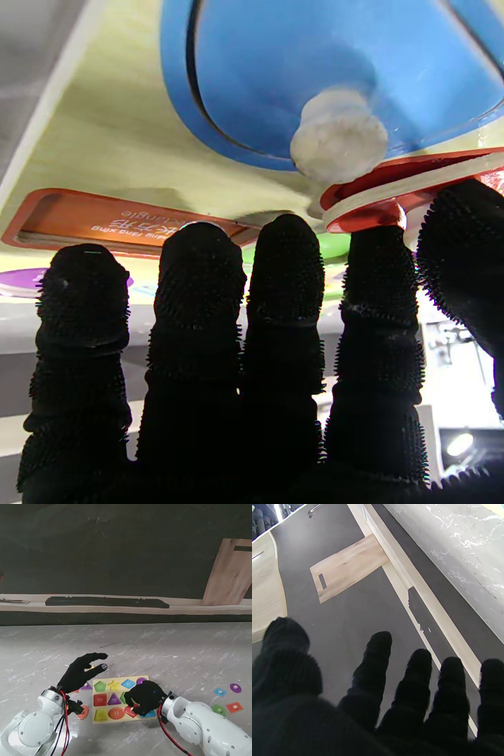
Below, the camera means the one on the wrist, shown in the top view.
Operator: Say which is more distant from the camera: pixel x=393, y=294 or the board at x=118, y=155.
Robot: pixel x=393, y=294
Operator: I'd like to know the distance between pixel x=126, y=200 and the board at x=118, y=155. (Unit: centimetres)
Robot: around 1.9 centimetres
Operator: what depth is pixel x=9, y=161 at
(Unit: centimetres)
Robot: around 6.9 centimetres
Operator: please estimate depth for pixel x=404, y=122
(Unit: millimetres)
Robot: around 63 millimetres
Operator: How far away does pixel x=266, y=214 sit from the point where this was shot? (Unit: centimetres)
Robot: around 10.1 centimetres
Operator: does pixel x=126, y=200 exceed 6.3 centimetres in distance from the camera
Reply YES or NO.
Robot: YES
